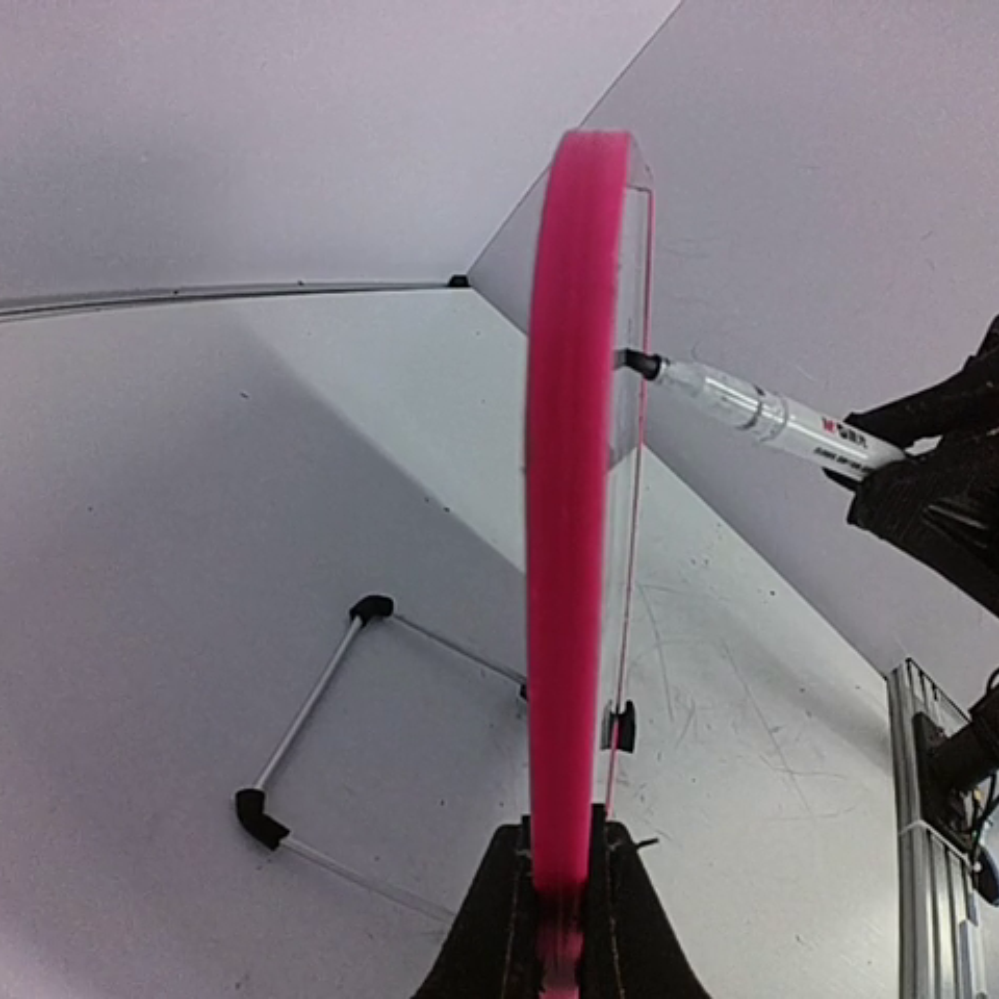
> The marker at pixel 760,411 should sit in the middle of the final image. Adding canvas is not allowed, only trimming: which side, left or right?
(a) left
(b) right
a
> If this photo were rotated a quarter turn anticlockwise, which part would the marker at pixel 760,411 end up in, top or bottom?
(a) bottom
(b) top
b
